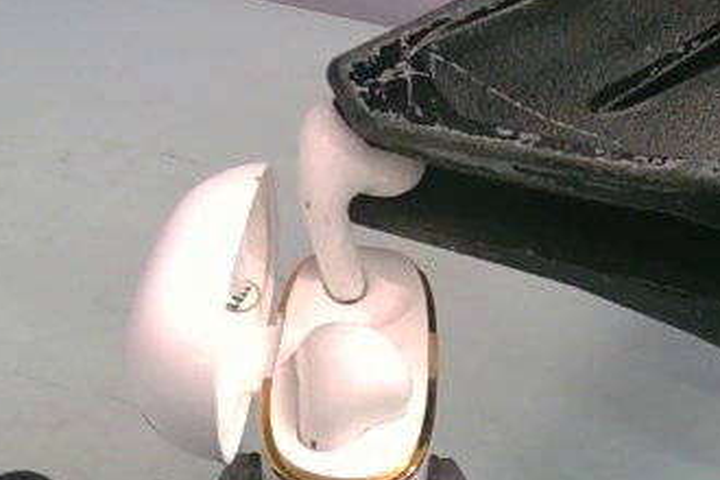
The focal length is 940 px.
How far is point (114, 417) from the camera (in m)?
0.421
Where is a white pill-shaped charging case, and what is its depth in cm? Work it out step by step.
Position in the image: (241, 341)
Endpoints: (141, 277), (425, 465)
Apparent size = sqrt((425 - 141)**2 + (465 - 277)**2) = 341 px
Real size ~ 4.2 cm
Distance from the camera = focal length * real size / apparent size = 940 * 4.2 / 341 = 11.6 cm
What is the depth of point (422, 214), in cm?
13.8
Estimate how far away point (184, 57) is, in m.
0.703
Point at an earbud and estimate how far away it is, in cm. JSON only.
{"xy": [343, 166], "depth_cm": 12.9}
